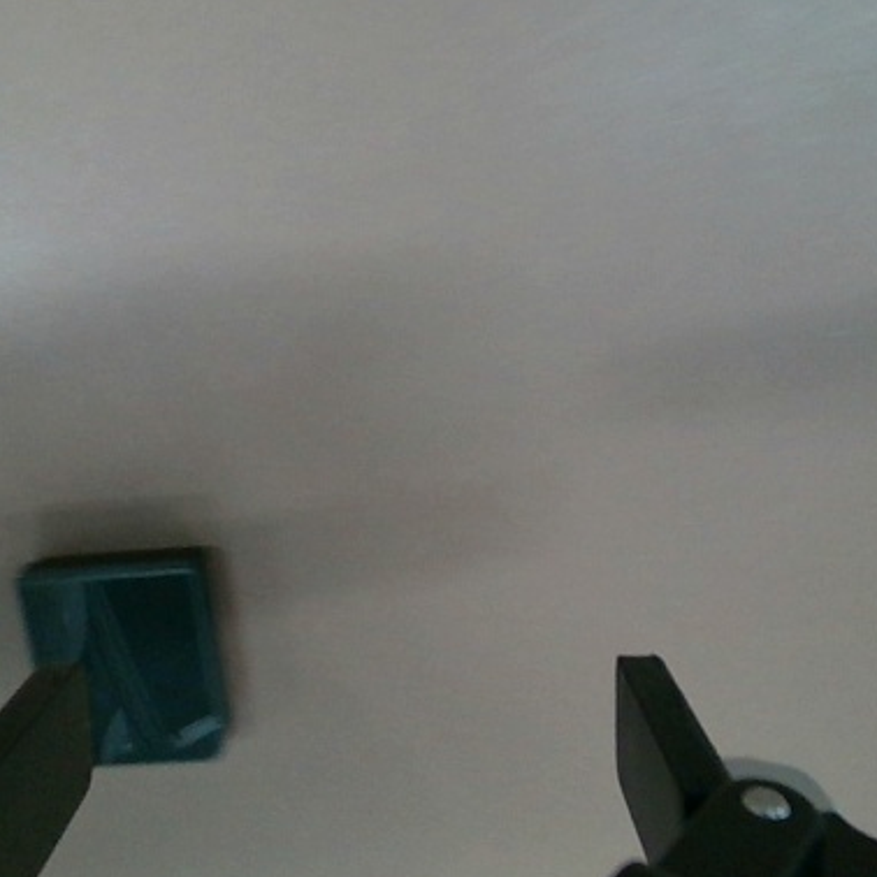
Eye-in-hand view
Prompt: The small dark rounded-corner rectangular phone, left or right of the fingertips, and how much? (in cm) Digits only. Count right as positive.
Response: -9.0

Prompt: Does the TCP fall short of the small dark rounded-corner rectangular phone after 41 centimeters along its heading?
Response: no

